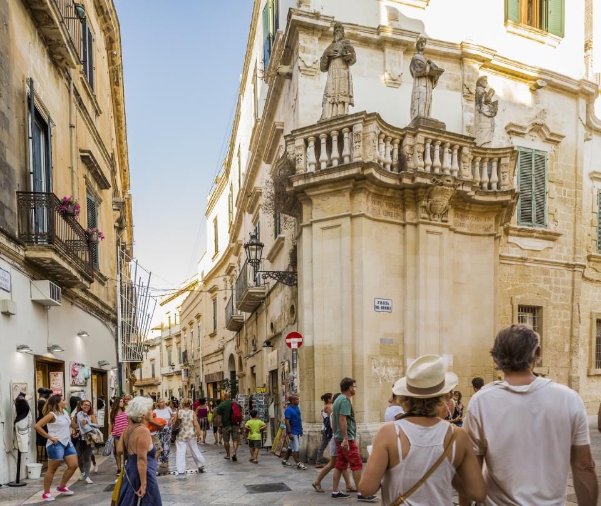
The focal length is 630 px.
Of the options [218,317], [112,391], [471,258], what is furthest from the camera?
[218,317]

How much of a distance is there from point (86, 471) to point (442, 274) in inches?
316

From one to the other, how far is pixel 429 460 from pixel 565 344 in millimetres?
15740

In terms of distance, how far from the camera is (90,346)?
17.8 metres

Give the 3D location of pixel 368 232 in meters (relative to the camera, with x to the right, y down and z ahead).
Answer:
(1.38, -0.42, 12.80)

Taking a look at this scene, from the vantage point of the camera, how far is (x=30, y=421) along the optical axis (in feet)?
36.7

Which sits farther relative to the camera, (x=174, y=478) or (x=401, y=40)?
(x=401, y=40)

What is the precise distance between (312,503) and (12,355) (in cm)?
578

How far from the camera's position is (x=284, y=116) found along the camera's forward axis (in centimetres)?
1716

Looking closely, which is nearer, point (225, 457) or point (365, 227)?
point (365, 227)

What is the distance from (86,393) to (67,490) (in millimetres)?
6925

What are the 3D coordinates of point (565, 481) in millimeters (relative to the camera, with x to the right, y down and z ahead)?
(1227, 1063, 2918)

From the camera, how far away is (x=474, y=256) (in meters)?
14.4

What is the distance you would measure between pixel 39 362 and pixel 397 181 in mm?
8206

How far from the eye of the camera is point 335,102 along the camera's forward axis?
13188mm

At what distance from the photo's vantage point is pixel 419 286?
1314 centimetres

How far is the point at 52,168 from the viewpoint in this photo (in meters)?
13.5

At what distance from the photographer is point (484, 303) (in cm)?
1444

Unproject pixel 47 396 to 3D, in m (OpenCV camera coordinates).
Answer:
(-4.60, 2.61, 11.43)

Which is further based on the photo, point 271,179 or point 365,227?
point 271,179

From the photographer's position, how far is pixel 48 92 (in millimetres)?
13852

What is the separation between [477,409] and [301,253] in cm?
1053

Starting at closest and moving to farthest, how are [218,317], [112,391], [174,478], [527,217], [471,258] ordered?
1. [174,478]
2. [471,258]
3. [527,217]
4. [112,391]
5. [218,317]
